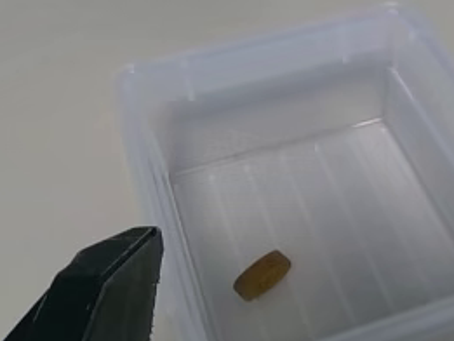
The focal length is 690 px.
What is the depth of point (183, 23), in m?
0.301
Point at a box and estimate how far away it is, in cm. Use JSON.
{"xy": [333, 187], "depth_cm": 24.6}
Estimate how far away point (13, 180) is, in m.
0.245
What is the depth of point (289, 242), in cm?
23.2
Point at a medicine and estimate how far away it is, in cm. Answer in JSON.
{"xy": [265, 277], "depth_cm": 21.5}
